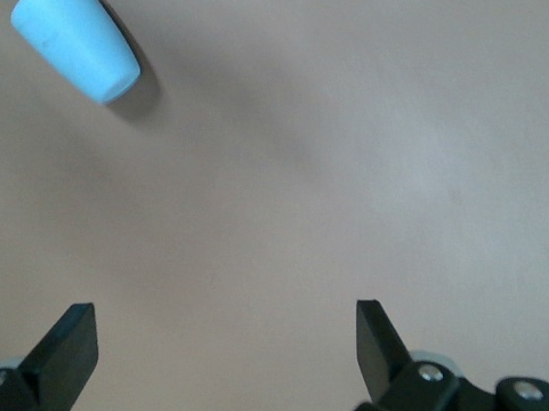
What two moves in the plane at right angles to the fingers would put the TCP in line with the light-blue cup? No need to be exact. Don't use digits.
sixteen centimetres to the left, fifteen centimetres up
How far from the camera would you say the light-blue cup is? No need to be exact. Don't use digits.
thirty-eight centimetres
